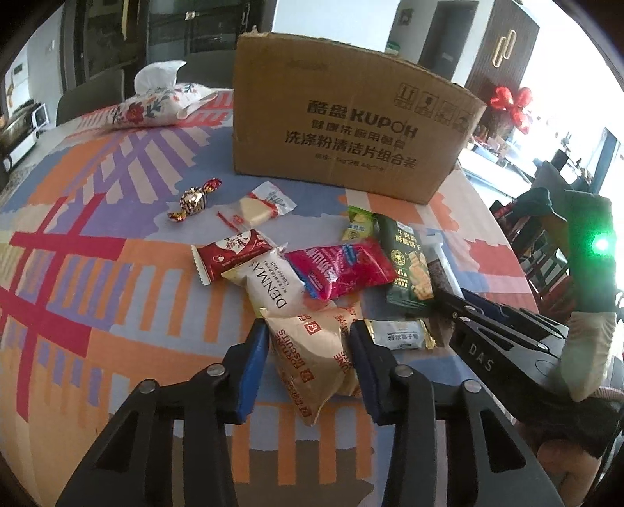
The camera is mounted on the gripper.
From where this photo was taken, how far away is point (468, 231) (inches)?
9.9
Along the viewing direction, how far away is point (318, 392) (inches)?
4.0
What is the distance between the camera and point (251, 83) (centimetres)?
15.0
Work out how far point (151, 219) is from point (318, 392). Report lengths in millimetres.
197
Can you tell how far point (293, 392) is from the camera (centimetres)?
10.7
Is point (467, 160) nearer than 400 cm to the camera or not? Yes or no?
Yes.
